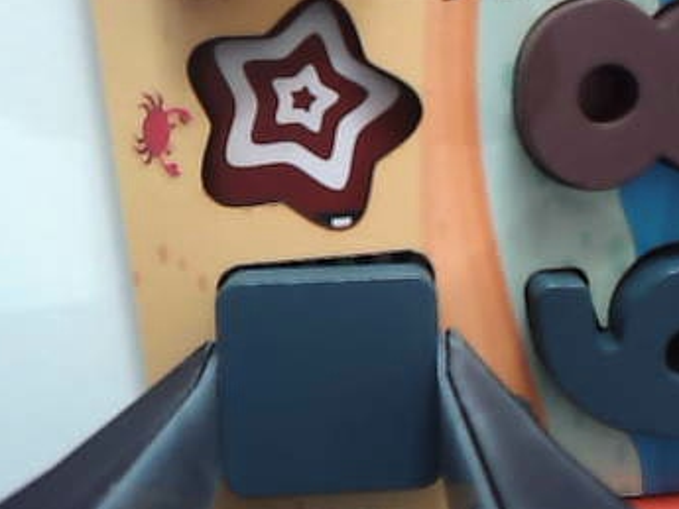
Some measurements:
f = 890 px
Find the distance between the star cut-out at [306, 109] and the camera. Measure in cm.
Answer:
About 13.7 cm from the camera.
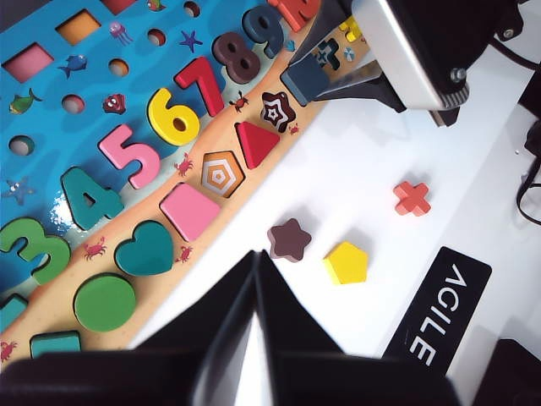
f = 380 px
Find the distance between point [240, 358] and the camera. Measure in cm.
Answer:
About 11.3 cm from the camera.
